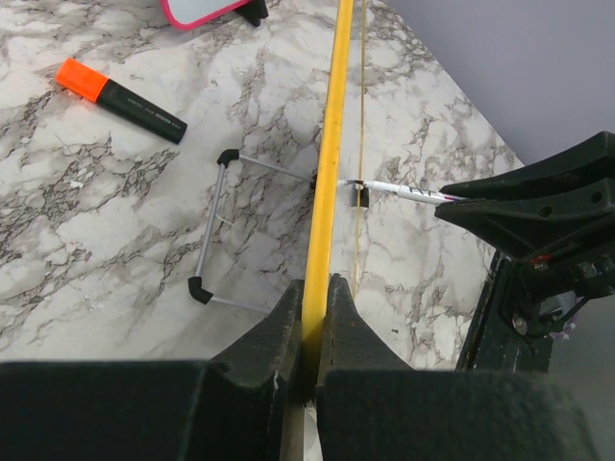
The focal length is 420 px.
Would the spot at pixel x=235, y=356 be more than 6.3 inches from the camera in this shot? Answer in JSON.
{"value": false}
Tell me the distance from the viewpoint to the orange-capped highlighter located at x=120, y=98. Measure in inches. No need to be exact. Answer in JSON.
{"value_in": 14}
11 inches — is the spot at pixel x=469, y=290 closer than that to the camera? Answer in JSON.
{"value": false}
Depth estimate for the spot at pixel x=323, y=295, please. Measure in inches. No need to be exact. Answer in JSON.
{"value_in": 4}
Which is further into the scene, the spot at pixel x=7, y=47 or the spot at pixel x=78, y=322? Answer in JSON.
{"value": "spot at pixel x=7, y=47"}
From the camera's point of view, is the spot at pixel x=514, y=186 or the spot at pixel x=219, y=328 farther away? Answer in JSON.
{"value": "spot at pixel x=219, y=328"}
